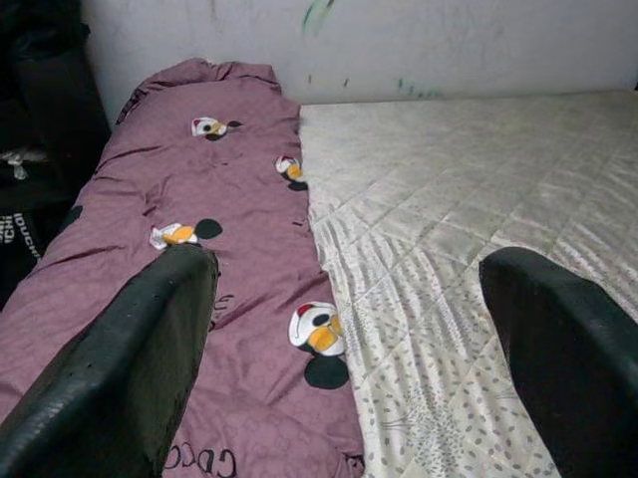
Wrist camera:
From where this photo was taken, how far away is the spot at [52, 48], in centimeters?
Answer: 92.8
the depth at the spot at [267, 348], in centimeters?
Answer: 52.4
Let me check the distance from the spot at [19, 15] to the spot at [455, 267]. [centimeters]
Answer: 99.8
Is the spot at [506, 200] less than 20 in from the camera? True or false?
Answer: False.
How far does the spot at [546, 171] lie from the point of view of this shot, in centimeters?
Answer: 95.1
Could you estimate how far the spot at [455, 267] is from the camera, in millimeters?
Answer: 682
